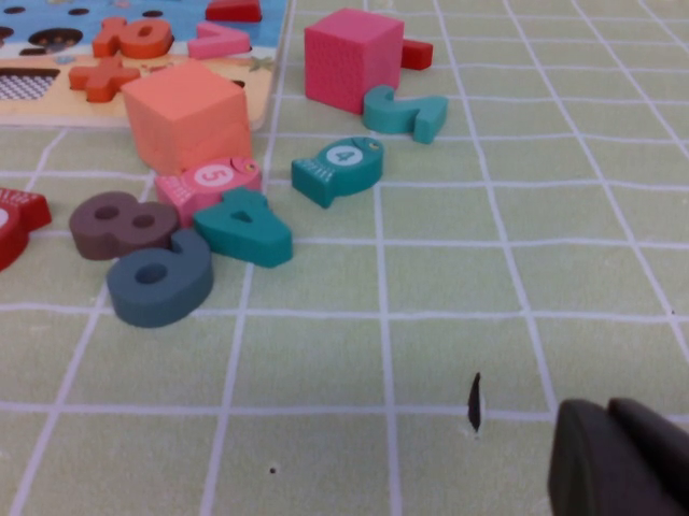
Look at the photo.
- measured depth of the spot at (324,383): 20.3 cm
- straight-line distance the spot at (257,94) to the spot at (17,463): 22.0 cm
- farther object (the spot at (17,463) | the spot at (257,94)): the spot at (257,94)
- distance the spot at (507,24) to the spot at (362,99): 16.2 cm
- depth of the spot at (538,444): 18.8 cm
- spatial distance the spot at (324,383) to the spot at (538,444): 6.5 cm
- camera range to the spot at (576,454): 10.0 cm
- depth reading for the spot at (362,99): 32.8 cm
